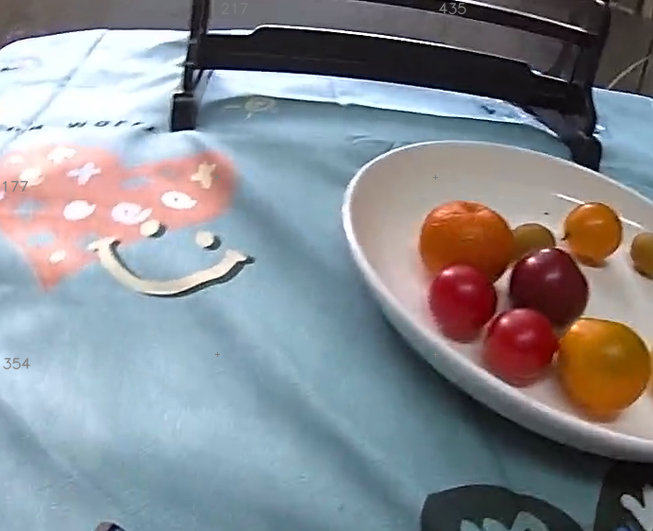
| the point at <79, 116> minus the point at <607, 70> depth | -0.664 m |
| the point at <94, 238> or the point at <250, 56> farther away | the point at <250, 56> |
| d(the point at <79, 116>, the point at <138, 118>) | 0.048 m |
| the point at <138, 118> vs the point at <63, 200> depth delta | 0.109 m |
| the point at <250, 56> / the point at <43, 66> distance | 0.223 m |
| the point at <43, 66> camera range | 0.509 m |
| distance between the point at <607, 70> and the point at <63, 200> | 1.123 m |
